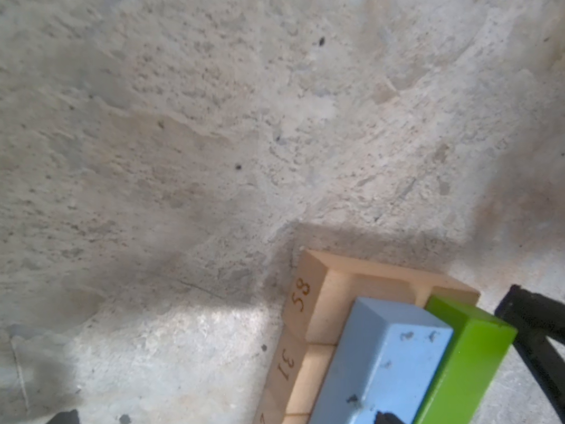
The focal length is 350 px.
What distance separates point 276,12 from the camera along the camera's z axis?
9.4 centimetres

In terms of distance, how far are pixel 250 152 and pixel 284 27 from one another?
0.03 metres

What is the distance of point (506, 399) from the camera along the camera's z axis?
0.22 m

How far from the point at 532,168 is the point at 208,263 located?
0.465ft

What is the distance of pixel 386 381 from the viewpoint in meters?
0.11

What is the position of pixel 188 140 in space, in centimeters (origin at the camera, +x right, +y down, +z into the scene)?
(-2.6, -1.7, 9.1)

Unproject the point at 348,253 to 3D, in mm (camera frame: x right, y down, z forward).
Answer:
(22, 14, 130)

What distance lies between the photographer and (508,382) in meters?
0.21

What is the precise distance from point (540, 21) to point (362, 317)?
0.12 metres

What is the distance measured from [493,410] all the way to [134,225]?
22.3 cm

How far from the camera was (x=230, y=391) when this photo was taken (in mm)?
120

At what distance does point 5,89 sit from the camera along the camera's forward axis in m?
0.07

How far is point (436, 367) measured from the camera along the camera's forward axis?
124 mm

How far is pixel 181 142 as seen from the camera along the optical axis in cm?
9.0

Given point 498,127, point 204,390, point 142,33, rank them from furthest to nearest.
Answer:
1. point 498,127
2. point 204,390
3. point 142,33

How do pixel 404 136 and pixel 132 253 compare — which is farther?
pixel 404 136

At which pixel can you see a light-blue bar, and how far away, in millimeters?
[374,383], 108 millimeters

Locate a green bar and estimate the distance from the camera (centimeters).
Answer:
(461,365), 12.7 centimeters

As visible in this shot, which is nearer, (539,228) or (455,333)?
(455,333)
